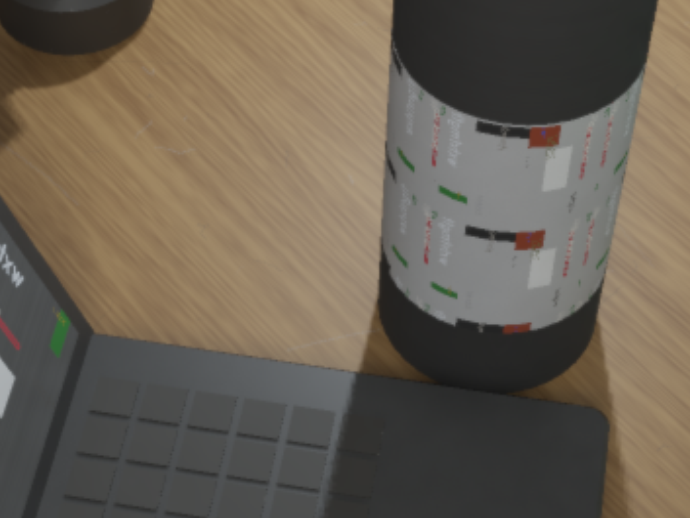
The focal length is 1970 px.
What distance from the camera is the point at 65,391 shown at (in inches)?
29.41

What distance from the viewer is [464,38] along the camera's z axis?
2.057 feet

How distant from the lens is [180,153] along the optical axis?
2.775 ft

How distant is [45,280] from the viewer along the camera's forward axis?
741 mm

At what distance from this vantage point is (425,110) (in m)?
0.665

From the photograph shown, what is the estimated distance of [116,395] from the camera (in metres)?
0.751

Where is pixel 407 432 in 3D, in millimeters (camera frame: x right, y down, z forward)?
(23, 65, 745)

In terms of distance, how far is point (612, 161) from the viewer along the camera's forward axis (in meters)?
0.687

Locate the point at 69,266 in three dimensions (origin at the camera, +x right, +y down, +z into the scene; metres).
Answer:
(-0.113, 0.003, 0.806)

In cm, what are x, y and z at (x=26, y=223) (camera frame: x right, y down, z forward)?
(-13.3, -1.5, 82.0)

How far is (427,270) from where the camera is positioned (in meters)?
0.727

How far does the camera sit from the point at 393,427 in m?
0.746
